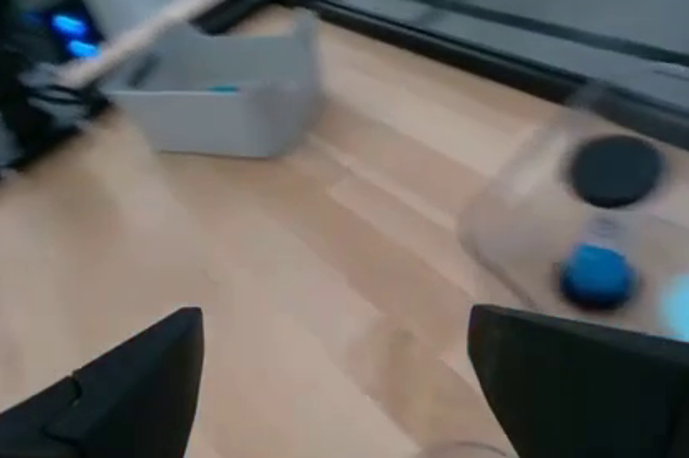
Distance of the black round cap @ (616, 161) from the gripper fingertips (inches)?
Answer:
around 8.9 inches
